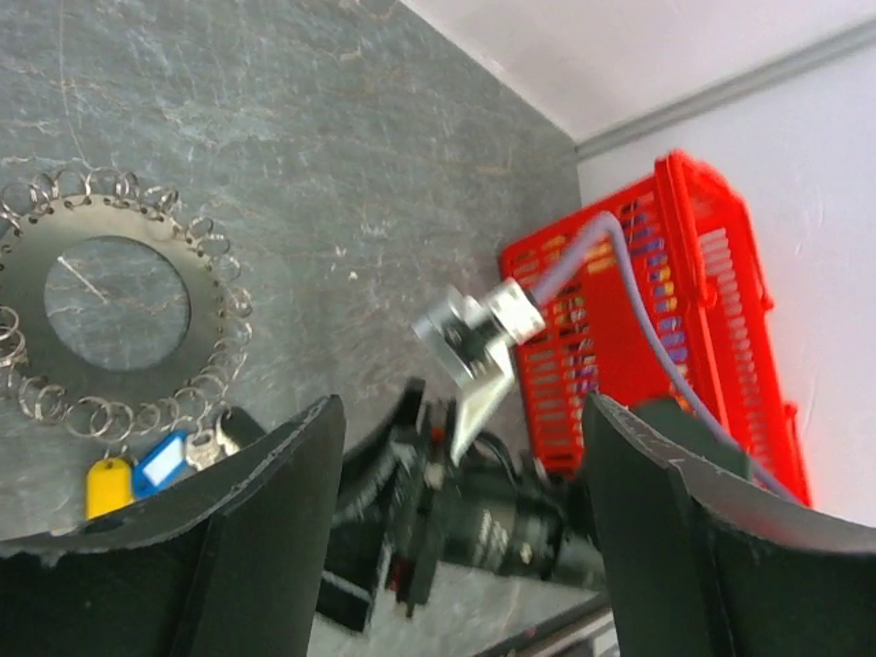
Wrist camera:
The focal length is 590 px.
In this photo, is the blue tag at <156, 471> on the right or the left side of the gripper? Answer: left
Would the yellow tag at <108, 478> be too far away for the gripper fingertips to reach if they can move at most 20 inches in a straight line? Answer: Nope
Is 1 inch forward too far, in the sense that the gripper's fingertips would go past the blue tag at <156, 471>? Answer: Nope
